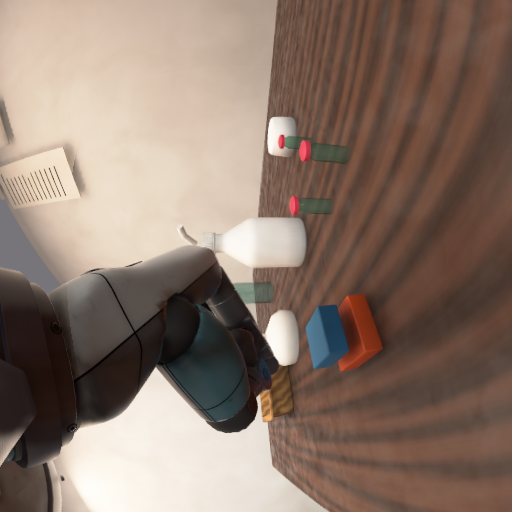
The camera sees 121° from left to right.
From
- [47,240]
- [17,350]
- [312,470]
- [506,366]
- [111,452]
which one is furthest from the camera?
[47,240]

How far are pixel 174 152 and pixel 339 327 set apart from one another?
1.175 meters

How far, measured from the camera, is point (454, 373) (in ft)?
0.352

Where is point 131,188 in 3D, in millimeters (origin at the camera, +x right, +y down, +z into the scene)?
(-710, -385, 1221)

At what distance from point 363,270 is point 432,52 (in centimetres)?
21.7

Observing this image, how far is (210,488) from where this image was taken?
101.5cm

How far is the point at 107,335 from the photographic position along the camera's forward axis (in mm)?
61

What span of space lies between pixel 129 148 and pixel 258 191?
0.749 m

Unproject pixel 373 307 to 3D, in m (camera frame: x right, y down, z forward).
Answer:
(0.117, 0.051, 0.219)

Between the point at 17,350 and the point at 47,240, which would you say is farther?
the point at 47,240

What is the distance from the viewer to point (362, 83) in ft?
0.645

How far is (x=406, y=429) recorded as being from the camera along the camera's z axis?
0.459ft

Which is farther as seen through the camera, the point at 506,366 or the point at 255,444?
the point at 255,444

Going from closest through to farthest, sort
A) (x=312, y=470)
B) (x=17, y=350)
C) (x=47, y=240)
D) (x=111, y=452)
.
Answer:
(x=17, y=350) → (x=312, y=470) → (x=111, y=452) → (x=47, y=240)

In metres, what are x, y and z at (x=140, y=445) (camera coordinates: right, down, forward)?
(-0.779, 1.278, 1.150)

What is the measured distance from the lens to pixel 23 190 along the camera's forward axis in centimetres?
100.2

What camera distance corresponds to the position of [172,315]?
89 mm

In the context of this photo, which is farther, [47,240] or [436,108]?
[47,240]

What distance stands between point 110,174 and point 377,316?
1404 mm

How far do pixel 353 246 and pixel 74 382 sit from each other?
0.272 metres

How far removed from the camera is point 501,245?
3.20 inches

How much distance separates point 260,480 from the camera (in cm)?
107.9

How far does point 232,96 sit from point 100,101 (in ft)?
2.113
